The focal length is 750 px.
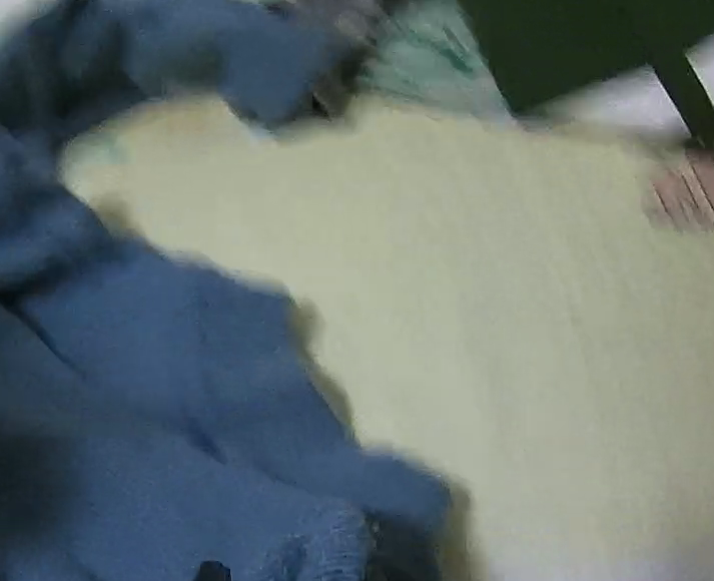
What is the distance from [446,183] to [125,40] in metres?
0.202

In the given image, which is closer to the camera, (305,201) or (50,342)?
(50,342)

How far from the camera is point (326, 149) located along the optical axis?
1.222ft

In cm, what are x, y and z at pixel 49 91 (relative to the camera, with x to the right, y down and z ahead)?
(-16.5, -11.4, 37.6)

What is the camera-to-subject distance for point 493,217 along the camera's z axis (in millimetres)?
317

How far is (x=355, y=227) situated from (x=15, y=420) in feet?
0.549

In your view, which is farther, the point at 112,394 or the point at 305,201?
the point at 305,201

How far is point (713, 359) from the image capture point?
0.246 metres

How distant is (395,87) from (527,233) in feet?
0.460

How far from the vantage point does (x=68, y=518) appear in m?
0.176

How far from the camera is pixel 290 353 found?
0.224 metres

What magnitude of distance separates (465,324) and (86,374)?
0.132 metres

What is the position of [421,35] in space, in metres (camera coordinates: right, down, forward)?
(0.039, -0.152, 0.424)

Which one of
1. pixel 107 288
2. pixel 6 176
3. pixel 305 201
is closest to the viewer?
pixel 107 288

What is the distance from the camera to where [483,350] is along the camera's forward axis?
0.841 feet

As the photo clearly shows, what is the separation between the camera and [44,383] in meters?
0.212

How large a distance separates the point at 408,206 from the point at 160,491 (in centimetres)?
18.5

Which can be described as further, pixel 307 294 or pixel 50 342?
pixel 307 294

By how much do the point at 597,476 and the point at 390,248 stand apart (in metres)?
0.131

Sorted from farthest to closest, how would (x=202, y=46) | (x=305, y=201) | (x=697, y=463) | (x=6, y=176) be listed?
(x=202, y=46) > (x=305, y=201) > (x=6, y=176) > (x=697, y=463)

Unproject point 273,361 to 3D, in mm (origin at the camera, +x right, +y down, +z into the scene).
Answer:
(-25, 21, 219)

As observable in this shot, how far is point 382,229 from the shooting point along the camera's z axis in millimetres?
314

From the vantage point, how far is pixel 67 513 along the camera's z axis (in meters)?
0.177
